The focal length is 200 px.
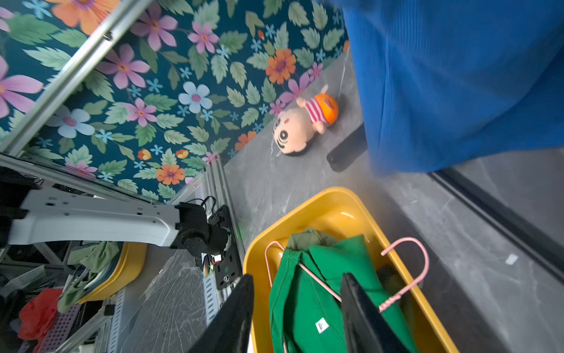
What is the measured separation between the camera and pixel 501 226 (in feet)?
0.867

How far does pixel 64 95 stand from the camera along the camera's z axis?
439mm

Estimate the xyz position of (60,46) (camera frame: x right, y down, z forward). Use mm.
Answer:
(-483, -243, 412)

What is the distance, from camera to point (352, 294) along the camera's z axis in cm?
7.2

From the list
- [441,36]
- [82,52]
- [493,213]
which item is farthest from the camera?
[82,52]

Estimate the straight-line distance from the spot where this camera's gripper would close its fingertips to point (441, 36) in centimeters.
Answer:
16.6

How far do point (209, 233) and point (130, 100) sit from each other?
0.398 m

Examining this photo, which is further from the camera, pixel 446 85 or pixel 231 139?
pixel 231 139

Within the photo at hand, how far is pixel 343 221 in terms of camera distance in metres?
0.374

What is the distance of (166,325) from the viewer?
496 millimetres

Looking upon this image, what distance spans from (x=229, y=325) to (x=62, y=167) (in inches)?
31.11

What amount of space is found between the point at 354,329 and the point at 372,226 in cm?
23.5

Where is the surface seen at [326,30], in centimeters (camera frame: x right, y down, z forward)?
(10.6, -40.6, 60.9)

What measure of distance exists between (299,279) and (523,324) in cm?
26.7

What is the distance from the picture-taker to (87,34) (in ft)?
1.364

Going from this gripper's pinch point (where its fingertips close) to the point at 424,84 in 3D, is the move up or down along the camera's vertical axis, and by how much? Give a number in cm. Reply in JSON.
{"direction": "up", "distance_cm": 12.1}

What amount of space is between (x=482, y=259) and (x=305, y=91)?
0.537 meters

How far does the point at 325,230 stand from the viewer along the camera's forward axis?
384 mm

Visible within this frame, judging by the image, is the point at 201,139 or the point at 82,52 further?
the point at 201,139

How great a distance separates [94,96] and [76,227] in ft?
1.179

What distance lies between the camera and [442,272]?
0.909 ft

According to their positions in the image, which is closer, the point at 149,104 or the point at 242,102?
the point at 149,104

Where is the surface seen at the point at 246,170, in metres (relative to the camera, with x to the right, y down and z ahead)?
(-0.139, -0.005, 0.610)

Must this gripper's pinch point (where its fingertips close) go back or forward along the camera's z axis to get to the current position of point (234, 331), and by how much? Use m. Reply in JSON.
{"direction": "back", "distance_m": 0.024}

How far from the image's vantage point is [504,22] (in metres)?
0.128

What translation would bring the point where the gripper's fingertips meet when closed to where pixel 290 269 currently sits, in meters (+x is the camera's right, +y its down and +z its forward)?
(-0.003, 0.098, 0.231)

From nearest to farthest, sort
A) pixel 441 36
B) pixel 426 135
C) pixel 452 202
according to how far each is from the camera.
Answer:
pixel 441 36 < pixel 426 135 < pixel 452 202
